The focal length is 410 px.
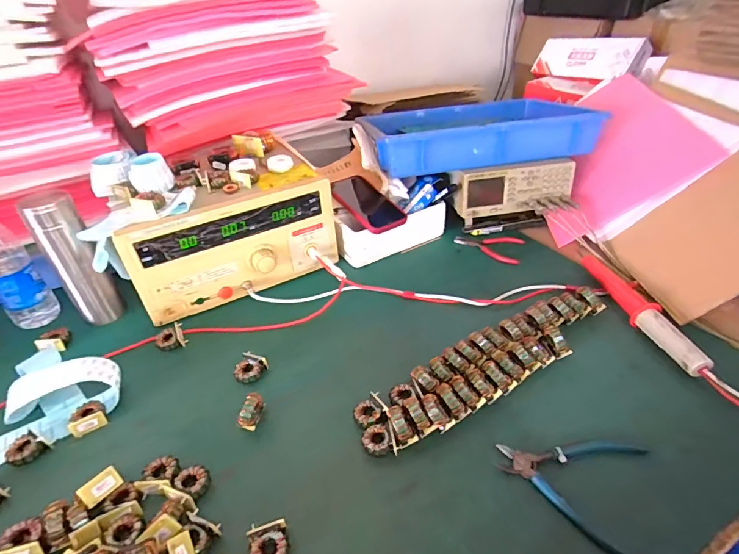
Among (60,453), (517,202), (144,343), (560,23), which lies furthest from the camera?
(560,23)

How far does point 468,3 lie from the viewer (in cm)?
127.9

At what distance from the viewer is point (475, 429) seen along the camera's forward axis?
1.577ft

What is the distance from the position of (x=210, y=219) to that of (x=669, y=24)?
1172 mm

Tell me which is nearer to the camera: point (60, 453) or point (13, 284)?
point (60, 453)

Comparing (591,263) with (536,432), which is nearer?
(536,432)

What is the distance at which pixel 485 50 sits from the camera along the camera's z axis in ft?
4.533

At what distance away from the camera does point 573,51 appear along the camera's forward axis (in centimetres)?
107.6

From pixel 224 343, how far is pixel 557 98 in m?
0.966

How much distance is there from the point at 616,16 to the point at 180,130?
109.7 centimetres

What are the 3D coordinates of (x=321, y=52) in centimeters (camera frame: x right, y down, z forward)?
(-9.7, -45.8, 84.5)

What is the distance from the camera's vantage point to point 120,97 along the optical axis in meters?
0.698

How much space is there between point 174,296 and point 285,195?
0.224 meters

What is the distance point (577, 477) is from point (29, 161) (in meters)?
0.937

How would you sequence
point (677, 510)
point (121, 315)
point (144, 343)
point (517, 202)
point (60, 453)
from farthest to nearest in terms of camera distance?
point (517, 202)
point (121, 315)
point (144, 343)
point (60, 453)
point (677, 510)

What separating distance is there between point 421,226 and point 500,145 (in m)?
0.198

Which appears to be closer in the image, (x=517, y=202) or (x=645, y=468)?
(x=645, y=468)

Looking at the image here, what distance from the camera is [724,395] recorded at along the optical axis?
0.483 meters

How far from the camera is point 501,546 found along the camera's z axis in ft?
1.239

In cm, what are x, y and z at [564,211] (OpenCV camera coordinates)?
(34.4, -11.6, 73.2)

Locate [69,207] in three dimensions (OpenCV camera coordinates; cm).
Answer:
(-41.0, -9.5, 56.5)

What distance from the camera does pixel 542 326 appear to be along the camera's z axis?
57.4 cm

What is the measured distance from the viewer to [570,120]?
0.728m
